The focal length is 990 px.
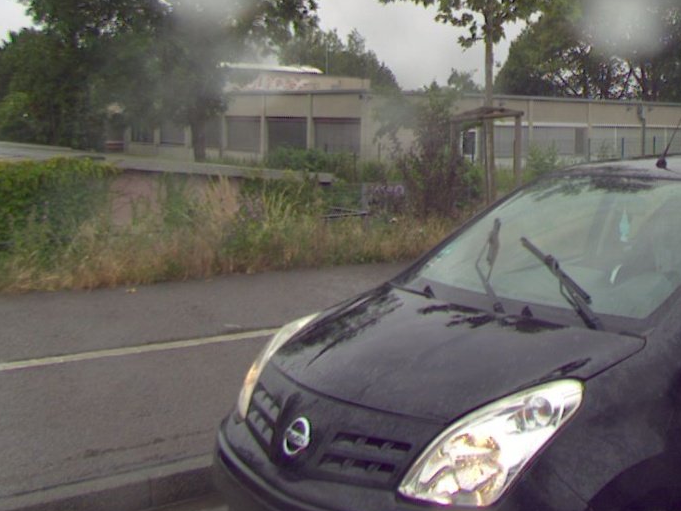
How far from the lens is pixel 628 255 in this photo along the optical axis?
449 centimetres

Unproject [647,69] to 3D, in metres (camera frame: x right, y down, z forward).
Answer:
(24.53, -14.16, 76.16)

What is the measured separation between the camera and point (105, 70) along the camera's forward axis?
108 feet

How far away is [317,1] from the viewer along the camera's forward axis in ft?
125

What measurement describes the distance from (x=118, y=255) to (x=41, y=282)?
0.65 meters

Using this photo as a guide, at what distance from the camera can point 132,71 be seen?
1308 inches

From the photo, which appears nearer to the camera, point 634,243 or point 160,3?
point 634,243

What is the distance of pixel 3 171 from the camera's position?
19264mm

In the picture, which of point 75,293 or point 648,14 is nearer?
point 75,293

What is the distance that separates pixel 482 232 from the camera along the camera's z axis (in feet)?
13.0

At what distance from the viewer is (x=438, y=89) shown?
1118 inches

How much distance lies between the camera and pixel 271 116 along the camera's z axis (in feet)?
177

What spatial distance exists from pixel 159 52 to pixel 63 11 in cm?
319

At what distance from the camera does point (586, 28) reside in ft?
246

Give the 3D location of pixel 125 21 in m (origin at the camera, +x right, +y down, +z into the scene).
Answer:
(-7.18, -7.59, 33.90)

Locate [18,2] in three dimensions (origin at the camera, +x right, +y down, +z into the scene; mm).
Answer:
(-10910, -8357, 34768)

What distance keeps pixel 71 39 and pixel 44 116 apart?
22.3 metres

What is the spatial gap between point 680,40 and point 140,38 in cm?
4954

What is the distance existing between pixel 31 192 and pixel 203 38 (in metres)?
17.4

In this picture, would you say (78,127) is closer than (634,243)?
No

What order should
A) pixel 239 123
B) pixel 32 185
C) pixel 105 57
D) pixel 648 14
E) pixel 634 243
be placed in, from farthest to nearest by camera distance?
pixel 648 14
pixel 239 123
pixel 105 57
pixel 32 185
pixel 634 243

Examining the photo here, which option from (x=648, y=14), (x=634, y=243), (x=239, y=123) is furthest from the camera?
(x=648, y=14)

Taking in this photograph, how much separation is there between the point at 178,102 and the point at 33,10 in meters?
6.30
